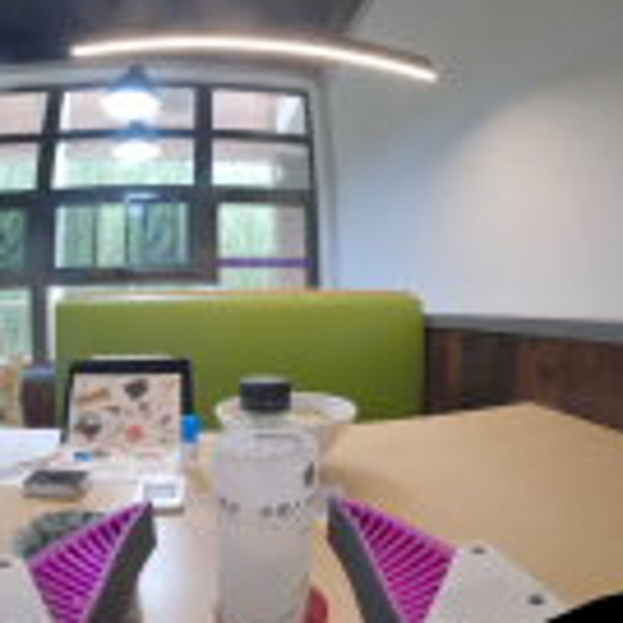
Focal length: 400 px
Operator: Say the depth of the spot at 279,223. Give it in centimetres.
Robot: Somewhere near 361.0cm.
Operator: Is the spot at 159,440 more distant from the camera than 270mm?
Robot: yep
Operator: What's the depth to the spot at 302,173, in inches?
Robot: 145.9in or so.
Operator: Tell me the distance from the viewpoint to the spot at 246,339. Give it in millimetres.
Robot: The spot at 246,339 sits about 1393mm away.
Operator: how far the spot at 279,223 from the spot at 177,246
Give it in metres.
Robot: Just about 0.935m.
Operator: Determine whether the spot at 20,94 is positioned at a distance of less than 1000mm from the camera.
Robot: nope
